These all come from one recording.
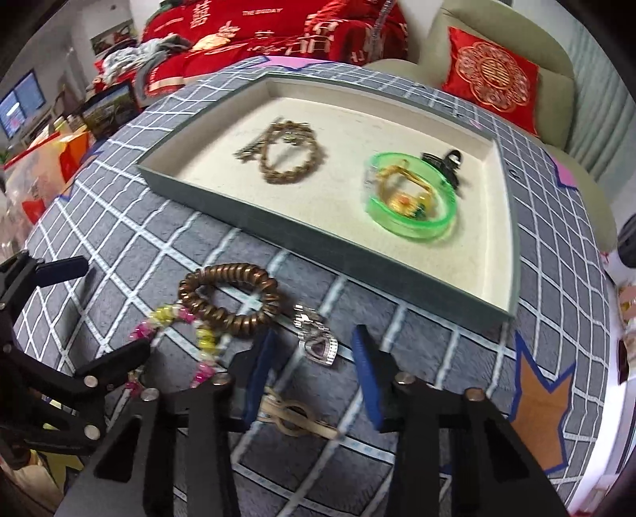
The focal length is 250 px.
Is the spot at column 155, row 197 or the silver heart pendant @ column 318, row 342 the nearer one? The silver heart pendant @ column 318, row 342
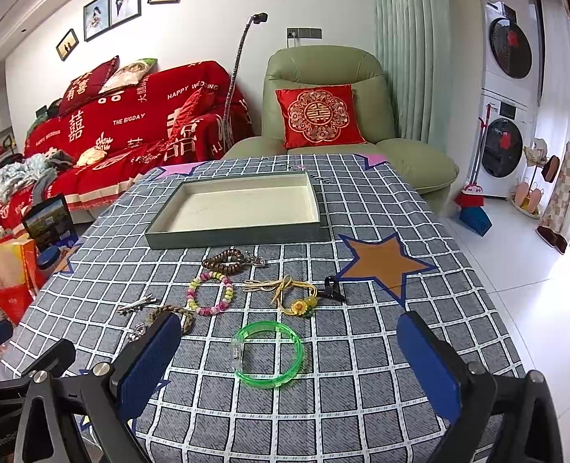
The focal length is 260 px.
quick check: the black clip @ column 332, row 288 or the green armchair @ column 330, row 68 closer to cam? The black clip
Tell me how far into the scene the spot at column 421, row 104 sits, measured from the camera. Roughly 109.2 cm
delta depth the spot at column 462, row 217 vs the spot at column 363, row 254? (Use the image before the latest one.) Roughly 5.0 cm
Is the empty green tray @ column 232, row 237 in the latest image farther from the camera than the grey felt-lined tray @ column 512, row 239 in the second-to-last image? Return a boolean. True
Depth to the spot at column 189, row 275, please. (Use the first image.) Roughly 13.1 cm
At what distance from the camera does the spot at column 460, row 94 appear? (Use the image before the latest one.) Roughly 57.4 cm
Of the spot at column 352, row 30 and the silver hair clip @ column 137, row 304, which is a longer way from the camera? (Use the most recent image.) The spot at column 352, row 30
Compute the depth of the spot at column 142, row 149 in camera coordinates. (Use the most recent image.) Roughly 131.6 cm
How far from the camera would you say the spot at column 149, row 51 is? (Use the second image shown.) Roughly 149.4 cm
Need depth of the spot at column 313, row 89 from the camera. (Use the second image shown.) Roughly 121.3 cm
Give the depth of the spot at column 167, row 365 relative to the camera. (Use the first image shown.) Roughly 11.7 cm
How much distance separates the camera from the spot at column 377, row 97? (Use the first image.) Roughly 21.3 cm
